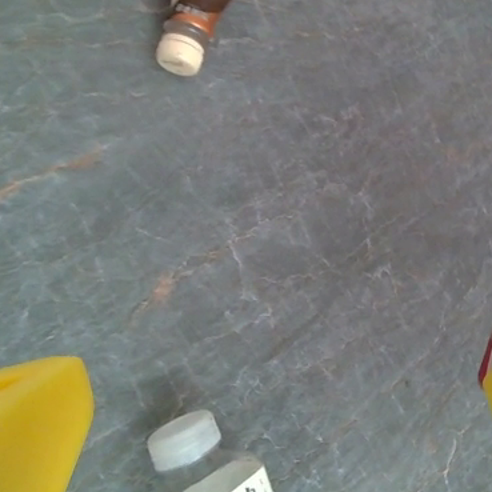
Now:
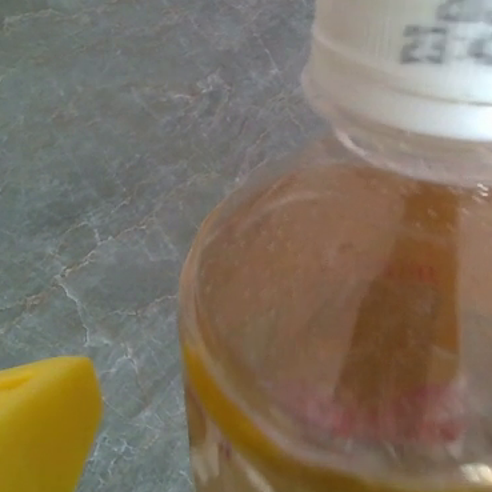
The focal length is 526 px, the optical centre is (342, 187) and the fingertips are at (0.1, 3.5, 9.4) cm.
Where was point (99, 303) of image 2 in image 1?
[254, 268]
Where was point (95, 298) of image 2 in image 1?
[251, 263]
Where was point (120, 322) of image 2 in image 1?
[266, 286]
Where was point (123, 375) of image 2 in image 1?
[262, 327]
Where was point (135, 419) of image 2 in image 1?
[267, 364]
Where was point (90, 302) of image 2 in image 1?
[247, 265]
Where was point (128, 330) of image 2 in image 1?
[271, 294]
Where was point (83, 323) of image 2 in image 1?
[241, 280]
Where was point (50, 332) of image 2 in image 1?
[220, 281]
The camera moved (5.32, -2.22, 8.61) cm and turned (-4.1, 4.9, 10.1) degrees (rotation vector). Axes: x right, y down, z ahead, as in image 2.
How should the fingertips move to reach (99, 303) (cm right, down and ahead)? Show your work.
Same point in image 1: (254, 268)
Lens distortion: small
Corrected for the turn = (254, 268) rotated by (4.1, -4.9, -10.1) degrees = (221, 249)
Disparity in x = 221 - 99 = 122 px
Pixels from centre = 221 - 342 = -121 px
Depth = (focal length × move right - pixels from centre × move ahead) / disparity = (526 × 5.32 - (-121) × 8.61) / 122 = (2798.32 - (-1041.81)) / 122 = 3840.13 / 122 = 31.5 cm
Right of the camera ≈ -14.7 cm
Down from the camera ≈ 7.0 cm
From the fingertips = (right, down, depth) - fingertips = (-14.7, 7.0, 31.5) - (0.1, 3.5, 9.4) = (-14.8, 3.5, 22.1) cm
Between the fingers? no
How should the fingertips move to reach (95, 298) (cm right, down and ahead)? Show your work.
Same point in image 1: (251, 263)
Lens distortion: small
Corrected for the turn = (251, 263) rotated by (4.1, -4.9, -10.1) degrees = (217, 245)
Disparity in x = 217 - 95 = 122 px
Pixels from centre = 217 - 342 = -125 px
Depth = (focal length × move right - pixels from centre × move ahead) / disparity = (526 × 5.32 - (-125) × 8.61) / 122 = (2798.32 - (-1076.25)) / 122 = 3874.57 / 122 = 31.8 cm
Right of the camera ≈ -15.1 cm
Down from the camera ≈ 6.7 cm
From the fingertips = (right, down, depth) - fingertips = (-15.1, 6.7, 31.8) - (0.1, 3.5, 9.4) = (-15.2, 3.2, 22.4) cm
Between the fingers? no
